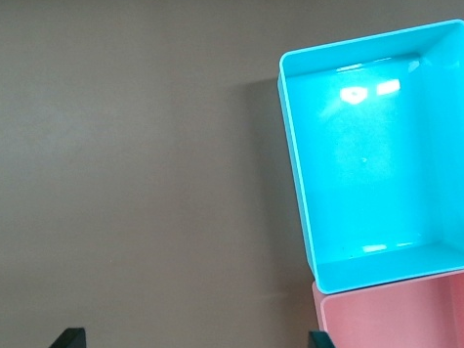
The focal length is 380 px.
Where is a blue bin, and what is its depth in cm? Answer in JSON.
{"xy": [380, 108], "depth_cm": 57.8}
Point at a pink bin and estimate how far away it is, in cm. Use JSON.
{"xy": [428, 334], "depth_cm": 61.3}
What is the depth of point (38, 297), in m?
0.614
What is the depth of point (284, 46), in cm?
56.9
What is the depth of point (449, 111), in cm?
52.7
